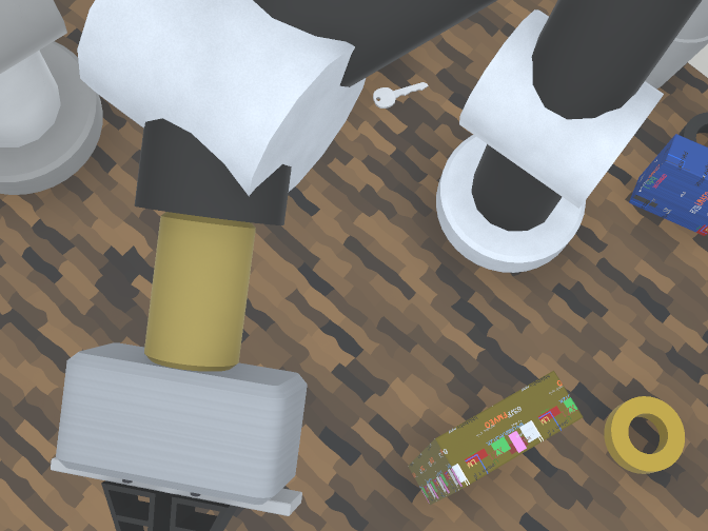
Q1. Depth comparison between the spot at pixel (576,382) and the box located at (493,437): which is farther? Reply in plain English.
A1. For the spot at pixel (576,382) versus the box located at (493,437), the deeper object is the spot at pixel (576,382).

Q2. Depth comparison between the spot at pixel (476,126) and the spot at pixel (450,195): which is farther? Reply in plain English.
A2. For the spot at pixel (476,126) versus the spot at pixel (450,195), the deeper object is the spot at pixel (450,195).

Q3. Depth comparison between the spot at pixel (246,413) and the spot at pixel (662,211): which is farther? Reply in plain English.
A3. For the spot at pixel (246,413) versus the spot at pixel (662,211), the deeper object is the spot at pixel (662,211).

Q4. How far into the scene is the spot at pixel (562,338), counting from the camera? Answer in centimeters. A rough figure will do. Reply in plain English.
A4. The spot at pixel (562,338) is at a depth of 79cm.

